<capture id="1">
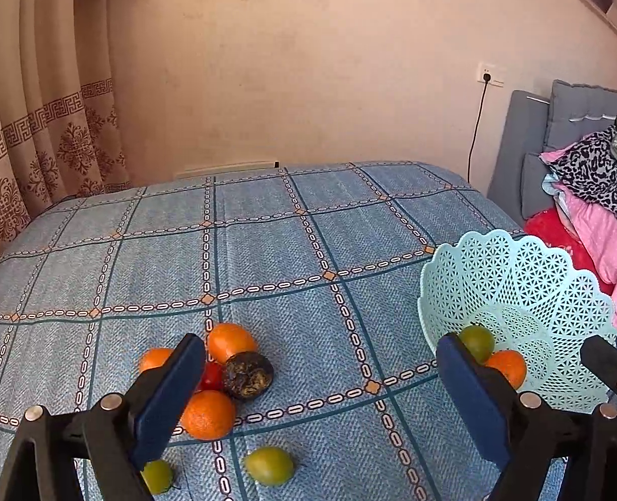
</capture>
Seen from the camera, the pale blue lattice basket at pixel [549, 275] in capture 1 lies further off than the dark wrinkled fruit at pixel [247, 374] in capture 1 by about 6.1 centimetres.
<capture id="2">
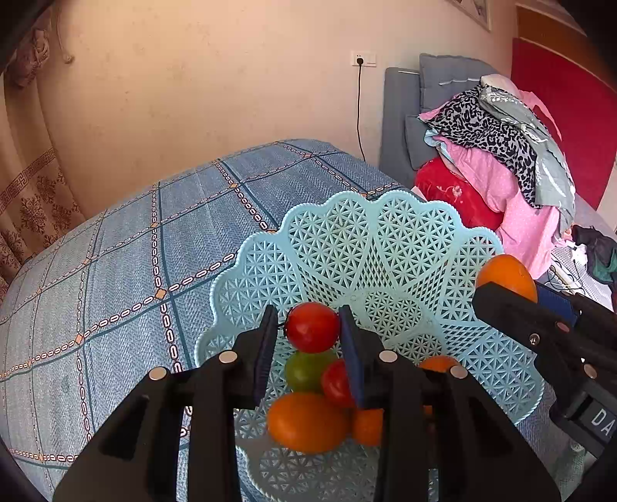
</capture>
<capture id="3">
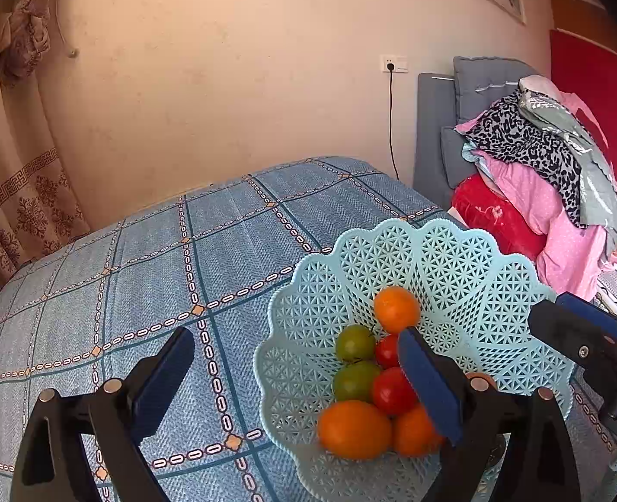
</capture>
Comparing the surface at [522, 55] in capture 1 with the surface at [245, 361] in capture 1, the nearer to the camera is the surface at [245, 361] in capture 1.
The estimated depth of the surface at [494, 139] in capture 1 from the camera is 130.0 centimetres.
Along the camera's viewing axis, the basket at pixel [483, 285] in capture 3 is 18.8 centimetres out.
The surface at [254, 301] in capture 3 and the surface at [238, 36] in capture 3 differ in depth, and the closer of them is the surface at [254, 301] in capture 3.
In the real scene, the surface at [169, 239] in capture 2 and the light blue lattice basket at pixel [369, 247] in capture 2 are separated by 22.7 centimetres, point to point.
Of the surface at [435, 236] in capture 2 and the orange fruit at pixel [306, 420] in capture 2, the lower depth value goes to the orange fruit at pixel [306, 420] in capture 2.
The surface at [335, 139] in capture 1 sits 116.5 centimetres from the camera.
